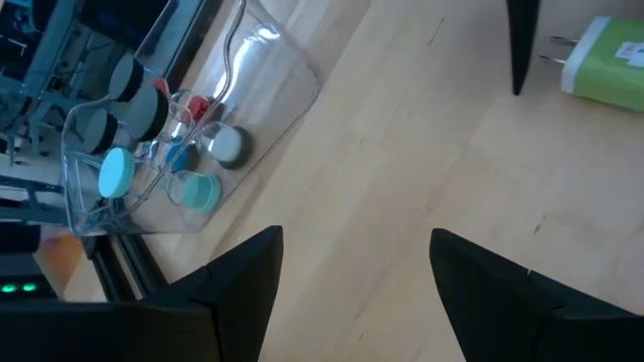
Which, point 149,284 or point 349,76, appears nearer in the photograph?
point 349,76

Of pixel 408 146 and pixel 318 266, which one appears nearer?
pixel 408 146

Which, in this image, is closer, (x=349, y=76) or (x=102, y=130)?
(x=349, y=76)

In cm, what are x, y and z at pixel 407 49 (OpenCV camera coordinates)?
(6.5, -10.6, 25.7)

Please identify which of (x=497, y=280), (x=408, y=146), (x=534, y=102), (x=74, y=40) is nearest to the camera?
(x=497, y=280)

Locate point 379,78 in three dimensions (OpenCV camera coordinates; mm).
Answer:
(45, -86, 266)

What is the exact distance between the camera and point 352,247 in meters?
0.246

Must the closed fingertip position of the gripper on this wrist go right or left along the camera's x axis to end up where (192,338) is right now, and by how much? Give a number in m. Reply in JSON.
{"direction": "left", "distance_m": 0.031}

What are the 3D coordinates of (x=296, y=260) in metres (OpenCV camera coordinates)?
(-0.024, 0.064, 0.273)

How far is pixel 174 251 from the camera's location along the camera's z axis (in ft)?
1.220

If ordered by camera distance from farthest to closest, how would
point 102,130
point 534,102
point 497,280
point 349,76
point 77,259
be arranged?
1. point 77,259
2. point 102,130
3. point 349,76
4. point 534,102
5. point 497,280

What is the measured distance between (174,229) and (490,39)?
346 millimetres

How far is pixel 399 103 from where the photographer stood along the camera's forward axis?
25.0 cm

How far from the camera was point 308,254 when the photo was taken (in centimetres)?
26.8

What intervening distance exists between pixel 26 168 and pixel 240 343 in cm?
427.9

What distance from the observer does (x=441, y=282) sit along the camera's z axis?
97mm

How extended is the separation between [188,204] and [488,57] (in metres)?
0.301

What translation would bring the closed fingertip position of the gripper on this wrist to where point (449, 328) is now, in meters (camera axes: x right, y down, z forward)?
(0.066, 0.069, 0.088)

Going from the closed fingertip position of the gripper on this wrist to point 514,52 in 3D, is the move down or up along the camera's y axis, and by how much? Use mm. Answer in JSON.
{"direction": "up", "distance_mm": 88}

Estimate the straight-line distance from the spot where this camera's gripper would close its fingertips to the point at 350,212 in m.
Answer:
0.145

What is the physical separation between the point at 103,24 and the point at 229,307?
2.853 m

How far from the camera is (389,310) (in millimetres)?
220

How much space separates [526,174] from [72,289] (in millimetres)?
621

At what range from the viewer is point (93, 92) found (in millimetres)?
2784

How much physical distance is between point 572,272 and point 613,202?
0.136 feet

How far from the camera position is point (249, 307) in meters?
0.075

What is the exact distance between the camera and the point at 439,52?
9.47 inches
